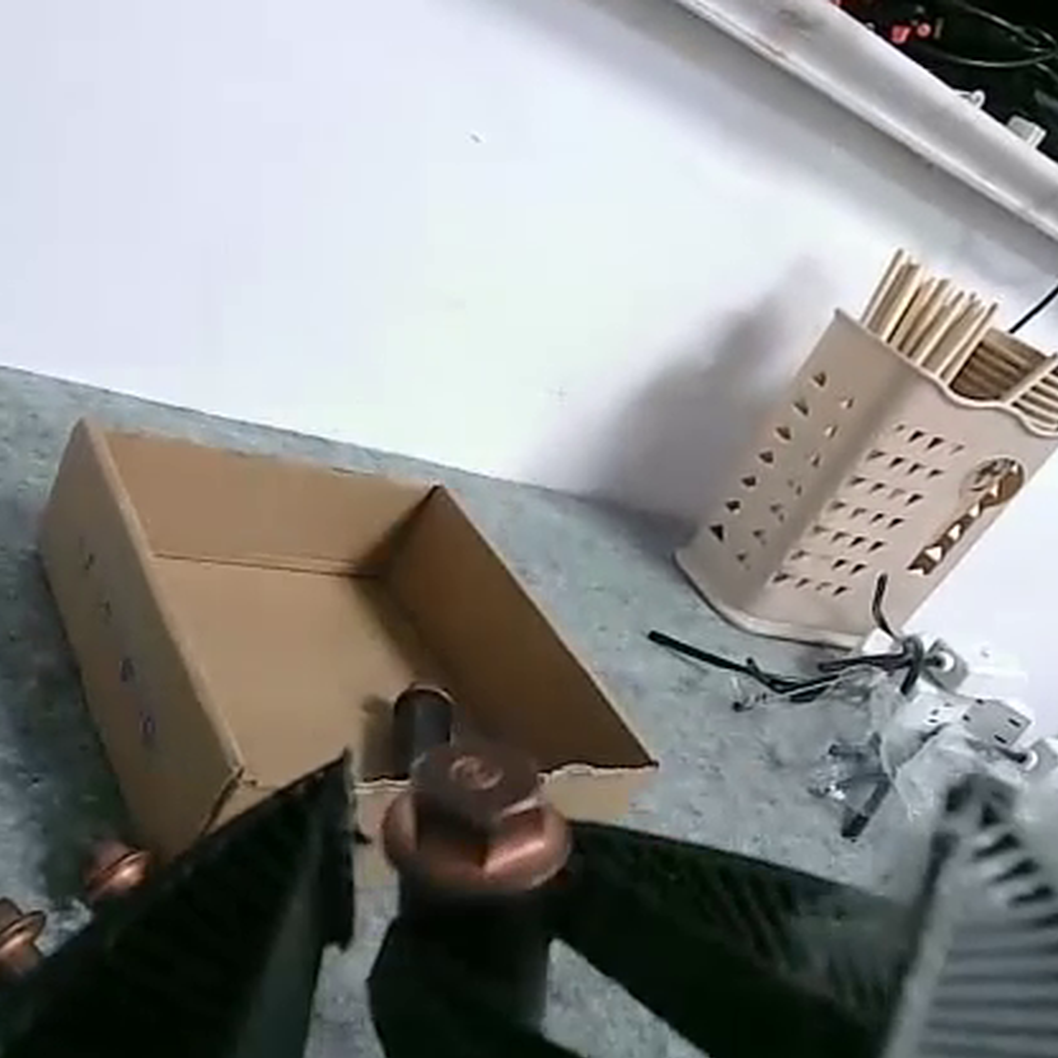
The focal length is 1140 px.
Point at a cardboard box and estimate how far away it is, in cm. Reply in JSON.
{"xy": [253, 604], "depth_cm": 42.3}
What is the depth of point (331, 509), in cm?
44.1
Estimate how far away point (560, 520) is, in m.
0.637
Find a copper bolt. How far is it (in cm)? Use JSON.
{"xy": [3, 952], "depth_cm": 25.3}
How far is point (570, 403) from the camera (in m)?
0.628
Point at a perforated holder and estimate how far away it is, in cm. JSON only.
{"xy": [878, 471], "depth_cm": 61.6}
